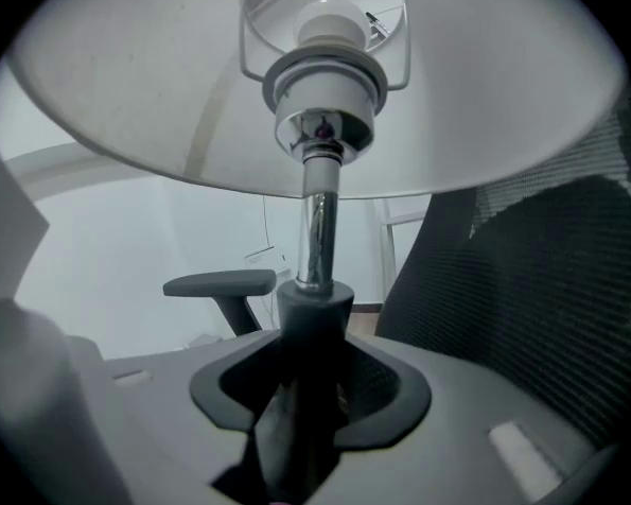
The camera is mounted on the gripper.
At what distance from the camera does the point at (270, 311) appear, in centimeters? Approx. 105.1 centimeters
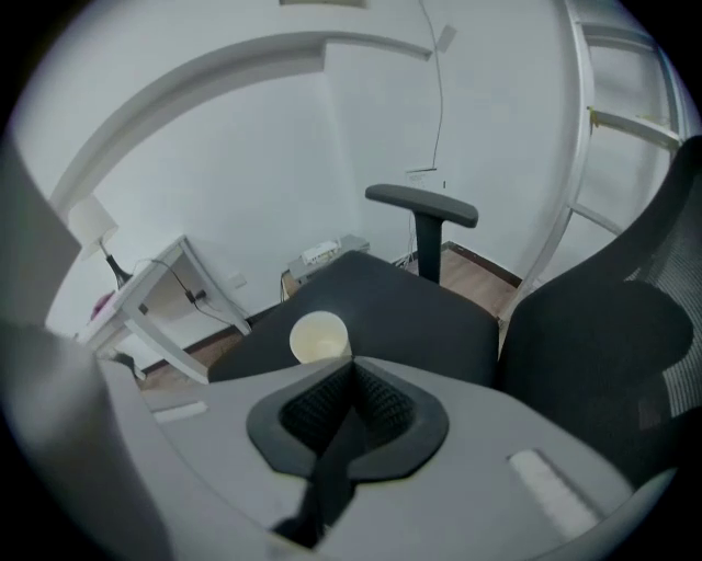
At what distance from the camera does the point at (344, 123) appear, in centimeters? Approx. 67.4 centimeters
